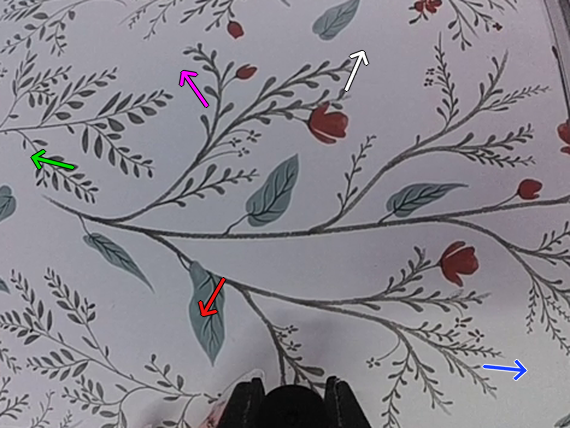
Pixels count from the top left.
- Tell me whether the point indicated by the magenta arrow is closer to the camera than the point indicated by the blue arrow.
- No
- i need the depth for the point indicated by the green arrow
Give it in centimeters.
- 18.1 cm
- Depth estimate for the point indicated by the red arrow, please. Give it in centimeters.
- 15.8 cm
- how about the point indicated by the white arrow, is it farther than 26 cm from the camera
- No
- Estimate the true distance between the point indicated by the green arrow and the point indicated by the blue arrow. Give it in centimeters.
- 24.4 cm
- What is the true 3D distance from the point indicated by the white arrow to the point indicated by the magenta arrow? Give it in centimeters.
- 7.9 cm
